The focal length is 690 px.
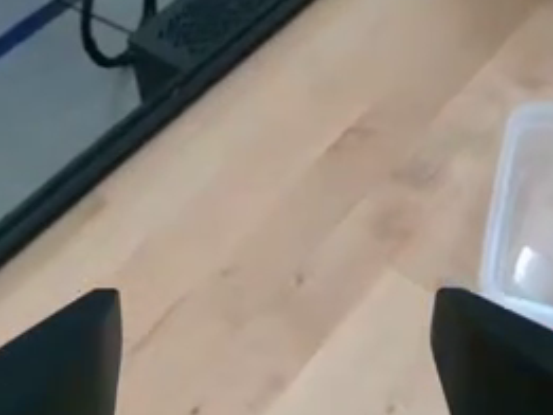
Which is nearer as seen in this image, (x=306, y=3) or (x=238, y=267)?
(x=238, y=267)

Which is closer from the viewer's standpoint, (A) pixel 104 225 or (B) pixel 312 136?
(A) pixel 104 225

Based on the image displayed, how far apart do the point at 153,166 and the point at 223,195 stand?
0.062m

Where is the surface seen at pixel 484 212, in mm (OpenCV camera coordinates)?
(147, 4, 501)

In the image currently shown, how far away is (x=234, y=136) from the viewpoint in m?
0.542

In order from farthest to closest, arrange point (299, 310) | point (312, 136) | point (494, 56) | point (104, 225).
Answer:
1. point (494, 56)
2. point (312, 136)
3. point (104, 225)
4. point (299, 310)

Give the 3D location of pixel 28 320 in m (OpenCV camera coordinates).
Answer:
(-0.168, 0.077, 0.452)

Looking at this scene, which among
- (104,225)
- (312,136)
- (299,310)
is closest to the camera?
(299,310)

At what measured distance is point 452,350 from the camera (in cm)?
10.3

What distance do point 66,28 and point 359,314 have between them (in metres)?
1.754

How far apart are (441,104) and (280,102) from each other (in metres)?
0.128

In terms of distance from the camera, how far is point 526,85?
57.2 cm

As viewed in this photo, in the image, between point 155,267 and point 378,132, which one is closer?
point 155,267

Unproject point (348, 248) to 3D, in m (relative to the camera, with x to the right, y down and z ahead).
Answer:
(0.049, 0.029, 0.483)

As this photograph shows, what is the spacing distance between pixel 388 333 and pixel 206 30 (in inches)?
28.13

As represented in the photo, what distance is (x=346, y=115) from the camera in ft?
1.813

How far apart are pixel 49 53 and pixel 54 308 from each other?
1609 millimetres

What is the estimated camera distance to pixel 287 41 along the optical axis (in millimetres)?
601

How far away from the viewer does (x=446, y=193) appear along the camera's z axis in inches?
20.10

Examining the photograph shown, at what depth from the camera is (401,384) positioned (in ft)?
1.407

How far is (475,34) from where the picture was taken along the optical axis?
1.980 feet

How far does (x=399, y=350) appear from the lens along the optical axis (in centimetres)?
44.2

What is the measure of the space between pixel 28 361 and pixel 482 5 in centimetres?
62.2
